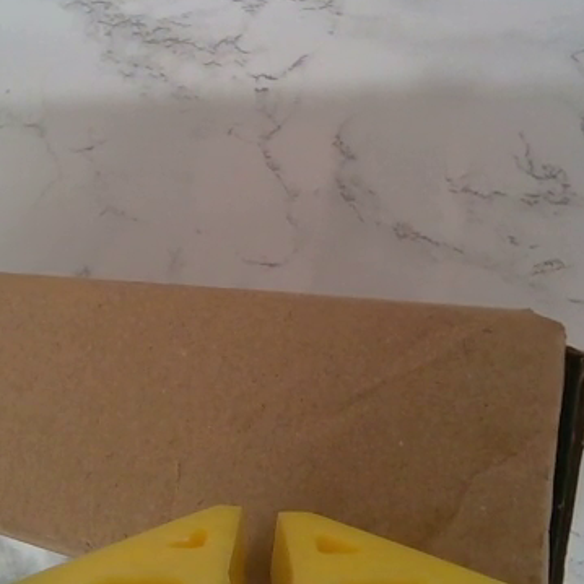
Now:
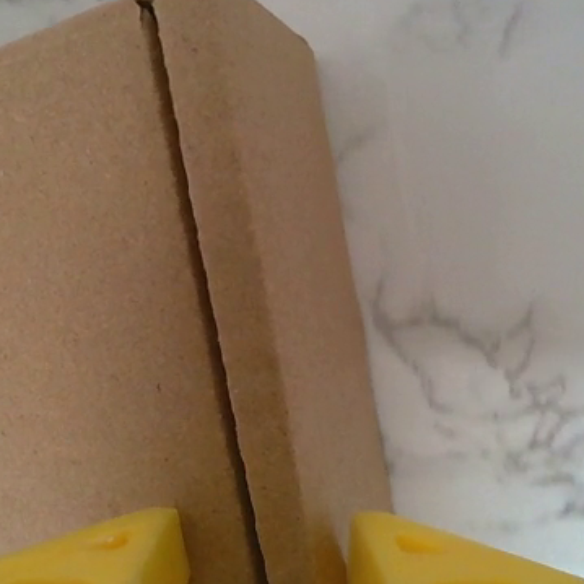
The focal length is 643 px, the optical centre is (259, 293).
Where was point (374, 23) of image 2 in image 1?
out of view
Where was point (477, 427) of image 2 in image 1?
out of view
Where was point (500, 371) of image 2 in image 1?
out of view
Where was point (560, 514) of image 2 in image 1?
out of view
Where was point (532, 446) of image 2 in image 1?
out of view
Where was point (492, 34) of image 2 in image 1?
out of view
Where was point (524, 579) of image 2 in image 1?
on the gripper
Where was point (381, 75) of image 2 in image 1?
out of view
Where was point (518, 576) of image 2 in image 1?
on the gripper
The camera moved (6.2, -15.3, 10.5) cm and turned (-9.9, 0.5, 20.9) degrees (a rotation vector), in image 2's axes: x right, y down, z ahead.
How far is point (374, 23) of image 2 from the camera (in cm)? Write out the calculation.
Match in image 1: out of view, so can't triangulate
Estimated depth ≈ 11.9 cm
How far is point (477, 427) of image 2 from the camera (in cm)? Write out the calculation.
Match in image 1: out of view, so can't triangulate
Estimated depth ≈ 12.3 cm
